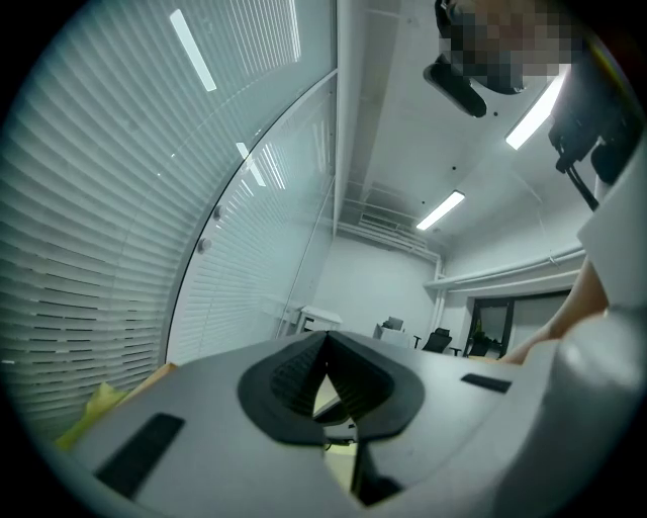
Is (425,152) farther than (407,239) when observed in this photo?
No

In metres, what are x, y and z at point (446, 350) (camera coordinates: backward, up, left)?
(-2.366, -1.929, -2.525)

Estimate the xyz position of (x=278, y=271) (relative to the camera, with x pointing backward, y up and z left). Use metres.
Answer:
(-0.938, -0.089, 0.288)

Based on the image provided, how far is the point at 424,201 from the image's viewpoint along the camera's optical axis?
2579 millimetres

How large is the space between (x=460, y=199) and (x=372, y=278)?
2.37 metres

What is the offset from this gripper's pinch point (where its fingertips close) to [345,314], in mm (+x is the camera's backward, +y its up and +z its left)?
(-3189, -1224, -465)

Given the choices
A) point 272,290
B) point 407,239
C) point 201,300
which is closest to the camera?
point 201,300

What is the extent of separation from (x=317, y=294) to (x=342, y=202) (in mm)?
2055

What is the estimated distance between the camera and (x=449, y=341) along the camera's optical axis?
2239 millimetres

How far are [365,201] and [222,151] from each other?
325.5 centimetres

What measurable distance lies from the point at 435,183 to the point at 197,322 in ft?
10.43

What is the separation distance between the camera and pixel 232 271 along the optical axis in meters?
0.51

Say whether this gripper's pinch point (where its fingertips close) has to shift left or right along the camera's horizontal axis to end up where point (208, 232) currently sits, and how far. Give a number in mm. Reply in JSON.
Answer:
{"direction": "left", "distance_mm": 300}

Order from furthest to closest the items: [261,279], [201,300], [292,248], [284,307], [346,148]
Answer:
1. [346,148]
2. [284,307]
3. [292,248]
4. [261,279]
5. [201,300]

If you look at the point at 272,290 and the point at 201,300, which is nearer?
the point at 201,300

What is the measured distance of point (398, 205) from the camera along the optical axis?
2.98 metres

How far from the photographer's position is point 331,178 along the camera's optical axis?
4.975 ft

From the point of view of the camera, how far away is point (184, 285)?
0.29 meters

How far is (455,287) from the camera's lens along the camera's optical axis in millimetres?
2804

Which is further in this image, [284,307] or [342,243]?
[342,243]

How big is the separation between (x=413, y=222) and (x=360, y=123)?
2466mm

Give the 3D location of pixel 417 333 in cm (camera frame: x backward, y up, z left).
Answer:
(-316.4, -185.1, -225.9)

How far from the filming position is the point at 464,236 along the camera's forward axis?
2817mm

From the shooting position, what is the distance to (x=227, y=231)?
1.424 feet

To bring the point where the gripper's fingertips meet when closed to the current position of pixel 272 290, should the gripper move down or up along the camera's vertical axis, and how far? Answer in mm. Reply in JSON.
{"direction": "down", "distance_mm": 160}

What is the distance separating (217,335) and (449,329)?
400.1cm

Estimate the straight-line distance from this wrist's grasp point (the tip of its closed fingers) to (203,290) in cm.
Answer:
47.5
